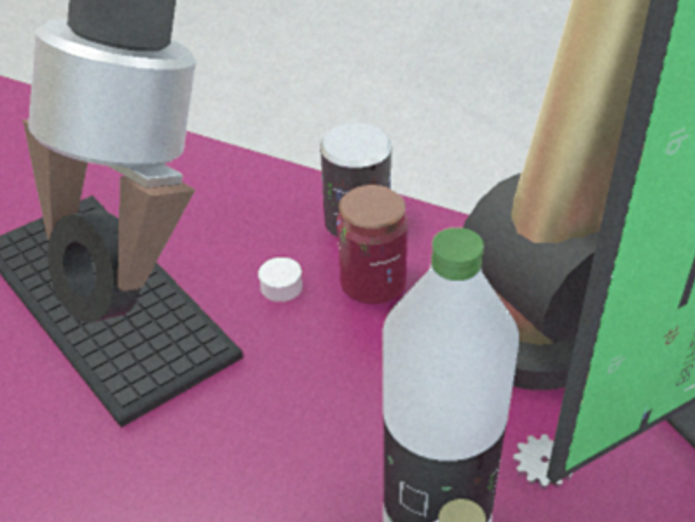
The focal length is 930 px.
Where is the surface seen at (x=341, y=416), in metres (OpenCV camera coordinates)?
(-0.005, 0.142, 0.839)

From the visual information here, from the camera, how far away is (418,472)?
63.5 centimetres

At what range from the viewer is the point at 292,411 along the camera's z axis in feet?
2.775

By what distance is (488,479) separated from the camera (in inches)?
25.72

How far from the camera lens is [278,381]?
872 mm

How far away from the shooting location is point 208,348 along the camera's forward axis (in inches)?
34.75

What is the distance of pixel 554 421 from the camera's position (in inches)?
32.54

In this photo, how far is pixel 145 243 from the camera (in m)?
0.507

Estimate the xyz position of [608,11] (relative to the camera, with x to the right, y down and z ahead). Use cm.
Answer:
(18.6, -17.7, 65.6)

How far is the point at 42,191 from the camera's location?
552 millimetres

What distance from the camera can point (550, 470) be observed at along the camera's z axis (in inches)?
24.78
